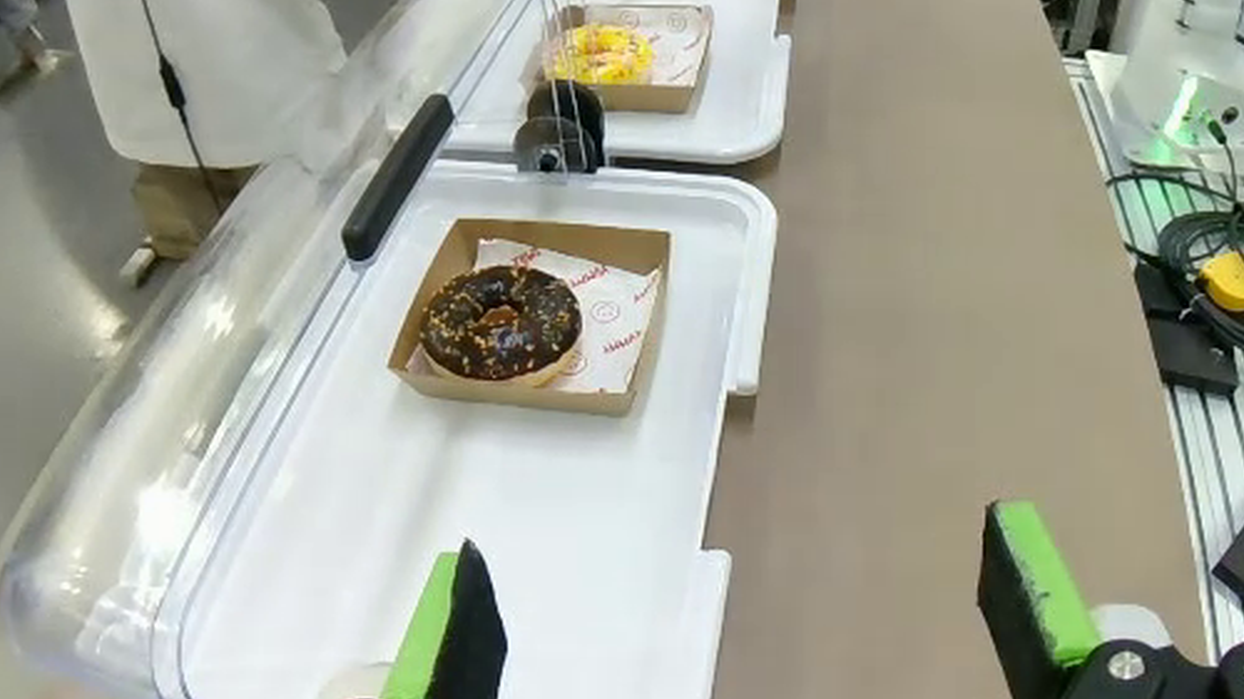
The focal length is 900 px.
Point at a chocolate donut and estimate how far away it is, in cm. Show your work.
Position in the image: (503, 324)
Endpoints: (424, 319), (580, 330)
Size in pixels = √((580 - 424)² + (330 - 319)²) = 156 px
Real size ≈ 9.2 cm
Distance = focal length × real size / size in pixels = 900 × 9.2 / 156 = 53.1 cm
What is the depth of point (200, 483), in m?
0.275
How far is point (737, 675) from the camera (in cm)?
38.6
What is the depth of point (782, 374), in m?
0.515
